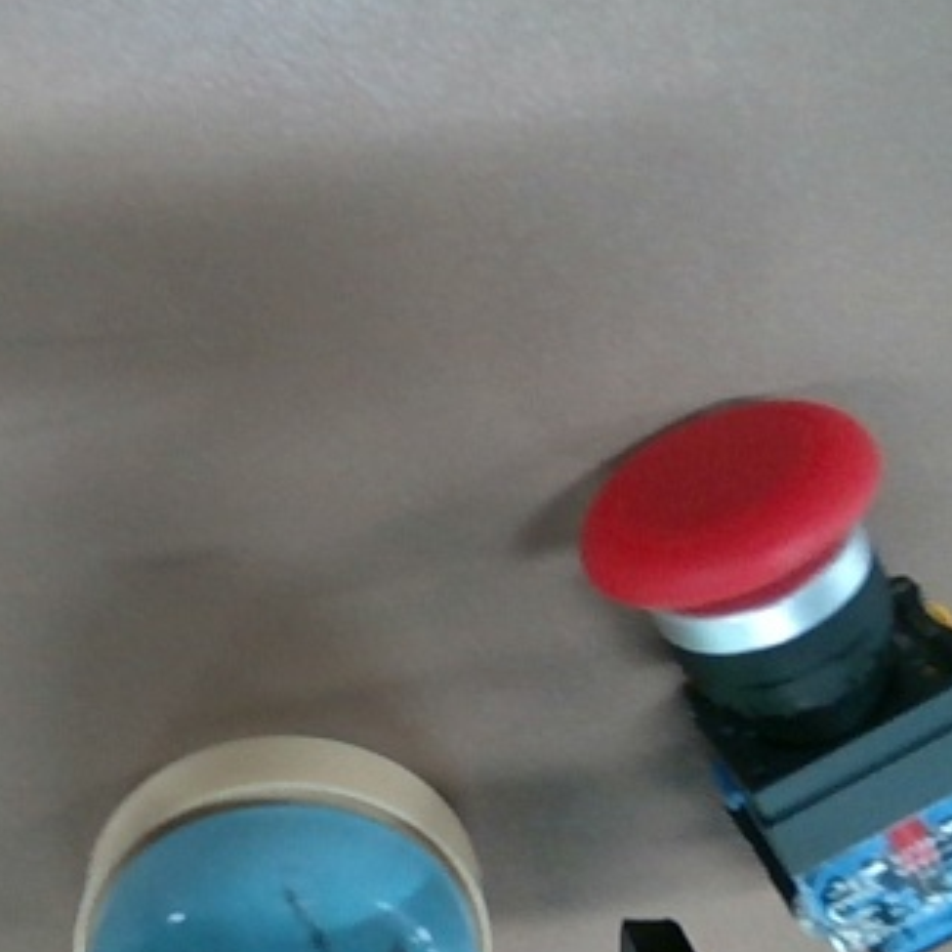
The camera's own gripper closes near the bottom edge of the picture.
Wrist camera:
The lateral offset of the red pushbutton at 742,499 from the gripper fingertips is 0.06 m right.
